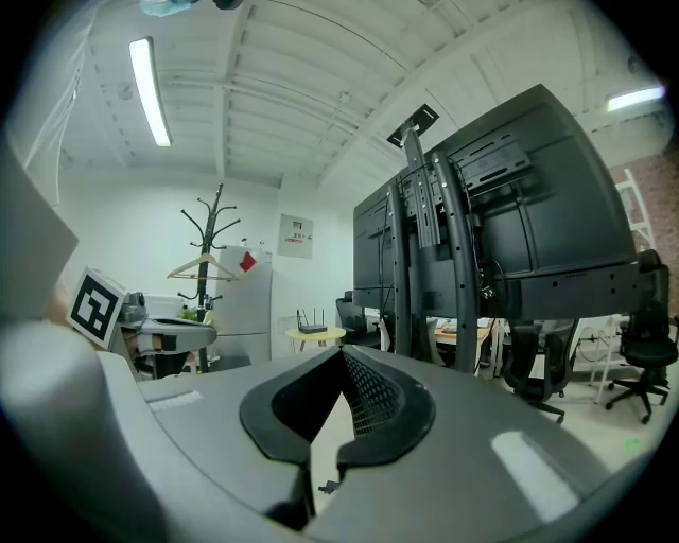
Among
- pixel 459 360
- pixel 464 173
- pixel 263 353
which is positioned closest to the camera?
pixel 459 360

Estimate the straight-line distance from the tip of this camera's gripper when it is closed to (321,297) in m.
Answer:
2.140

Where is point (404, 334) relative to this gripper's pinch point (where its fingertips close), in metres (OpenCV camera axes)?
(0.210, 0.153, 0.359)

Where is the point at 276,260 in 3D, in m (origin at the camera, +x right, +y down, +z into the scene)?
(-0.815, -0.119, 1.937)

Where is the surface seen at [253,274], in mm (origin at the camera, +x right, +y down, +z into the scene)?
(-857, 43, 1445)

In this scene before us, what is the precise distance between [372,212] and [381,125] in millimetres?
1229

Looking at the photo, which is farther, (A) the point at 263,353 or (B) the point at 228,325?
(A) the point at 263,353

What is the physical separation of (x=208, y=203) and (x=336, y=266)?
2.048 m

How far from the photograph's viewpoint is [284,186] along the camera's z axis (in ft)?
6.956

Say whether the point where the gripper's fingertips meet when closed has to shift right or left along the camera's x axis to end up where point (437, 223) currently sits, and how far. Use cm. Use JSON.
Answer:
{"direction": "right", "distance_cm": 29.6}

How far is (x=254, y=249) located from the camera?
1.477 meters

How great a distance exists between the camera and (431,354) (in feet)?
3.321

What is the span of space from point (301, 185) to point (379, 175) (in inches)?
48.43

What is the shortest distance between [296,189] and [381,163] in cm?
130.9

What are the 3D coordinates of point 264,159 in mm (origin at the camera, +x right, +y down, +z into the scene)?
(-1076, -1563, 1872)

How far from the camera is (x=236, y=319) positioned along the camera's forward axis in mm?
1290

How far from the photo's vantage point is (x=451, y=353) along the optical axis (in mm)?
1088

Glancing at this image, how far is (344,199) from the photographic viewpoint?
2.791 meters

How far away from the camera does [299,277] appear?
206.8 centimetres

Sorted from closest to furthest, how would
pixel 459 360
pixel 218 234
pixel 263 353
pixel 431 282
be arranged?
pixel 459 360 < pixel 431 282 < pixel 263 353 < pixel 218 234

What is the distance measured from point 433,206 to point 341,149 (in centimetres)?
195.7

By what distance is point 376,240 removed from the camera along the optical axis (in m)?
0.826

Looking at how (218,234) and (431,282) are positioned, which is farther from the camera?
(218,234)

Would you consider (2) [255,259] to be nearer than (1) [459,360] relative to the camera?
No

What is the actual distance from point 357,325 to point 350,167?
238.4cm

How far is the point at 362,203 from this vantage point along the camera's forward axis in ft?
3.301

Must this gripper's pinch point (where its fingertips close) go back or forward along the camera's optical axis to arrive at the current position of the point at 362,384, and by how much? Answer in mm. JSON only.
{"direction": "back", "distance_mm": 25}
